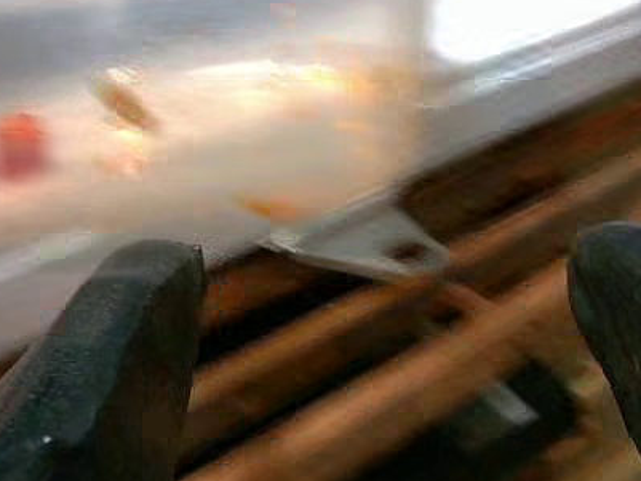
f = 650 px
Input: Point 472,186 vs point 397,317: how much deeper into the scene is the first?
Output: 4.7 centimetres
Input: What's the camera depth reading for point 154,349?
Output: 7.5 centimetres
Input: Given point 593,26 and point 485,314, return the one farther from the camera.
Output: point 593,26
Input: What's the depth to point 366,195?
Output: 19.8 centimetres
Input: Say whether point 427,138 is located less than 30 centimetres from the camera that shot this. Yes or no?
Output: yes
